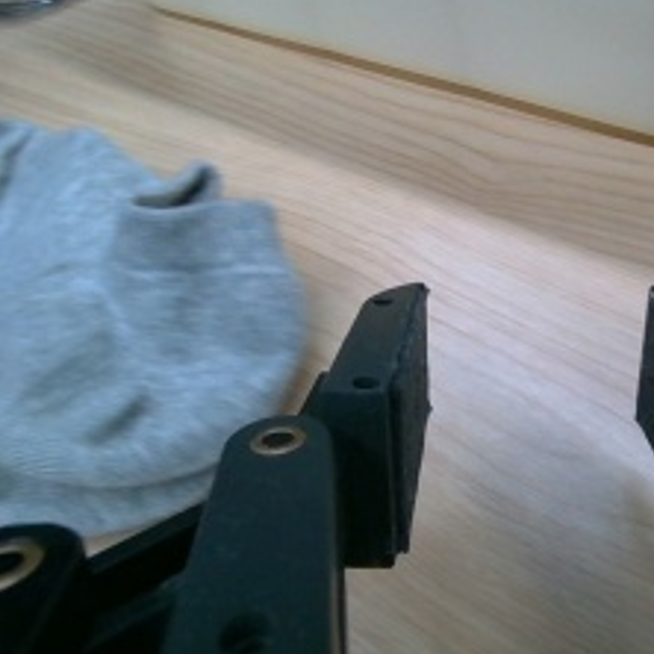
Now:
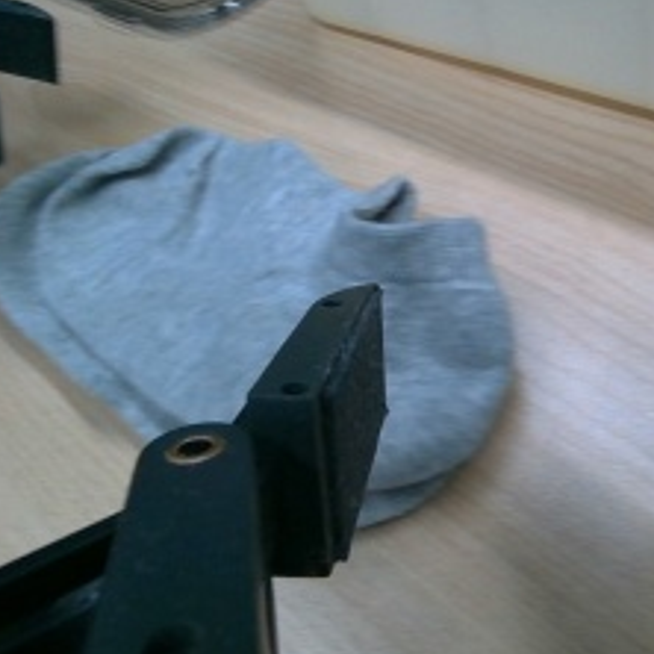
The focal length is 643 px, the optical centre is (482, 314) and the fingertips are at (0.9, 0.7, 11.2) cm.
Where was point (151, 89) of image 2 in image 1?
out of view
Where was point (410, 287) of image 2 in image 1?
[197, 274]
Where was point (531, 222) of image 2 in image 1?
[349, 204]
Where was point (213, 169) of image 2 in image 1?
[19, 162]
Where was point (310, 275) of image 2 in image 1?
[100, 267]
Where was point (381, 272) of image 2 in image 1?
[162, 259]
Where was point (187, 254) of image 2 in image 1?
out of view
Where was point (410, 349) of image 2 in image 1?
[202, 338]
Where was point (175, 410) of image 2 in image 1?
out of view
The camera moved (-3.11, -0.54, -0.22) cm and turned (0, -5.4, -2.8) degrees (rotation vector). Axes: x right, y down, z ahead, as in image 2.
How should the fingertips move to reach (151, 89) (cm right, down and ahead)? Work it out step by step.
Match in image 1: out of view, so can't triangulate
Estimated depth ~ 25.7 cm
Right of the camera = (x - centre x) * depth / focal length = (151 - 482) * 25.7 / 643 = -13.2 cm
Down from the camera = (y - centre y) * depth / focal length = (89 - 314) * 25.7 / 643 = -9.0 cm
From the fingertips = (right, down, depth) - fingertips = (-13.2, -9.0, 25.7) - (0.9, 0.7, 11.2) = (-14.1, -9.7, 14.5) cm
Between the fingers? no
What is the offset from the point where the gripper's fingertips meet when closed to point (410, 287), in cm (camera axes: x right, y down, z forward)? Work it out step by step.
Match in image 1: (197, 274)
Lens distortion: small
Corrected for the turn = (197, 274) rotated by (0, 5.4, 2.8) degrees = (269, 263)
Disparity in x = 269 - 410 = -141 px
Pixels from centre = 269 - 482 = -213 px
Depth = (focal length * move right - pixels from centre * move ahead) / disparity = (643 * (-3.11) - (-213) * (-0.22)) / (-141) = (-1999.73 - 46.86) / (-141) = -2046.59 / (-141) = 14.5 cm
Right of the camera = (x - centre x) * depth / focal length = (410 - 482) * 14.5 / 643 = -1.6 cm
Down from the camera = (y - centre y) * depth / focal length = (287 - 314) * 14.5 / 643 = -0.6 cm
From the fingertips = (right, down, depth) - fingertips = (-1.6, -0.6, 14.5) - (0.9, 0.7, 11.2) = (-2.5, -1.3, 3.3) cm
Between the fingers? no
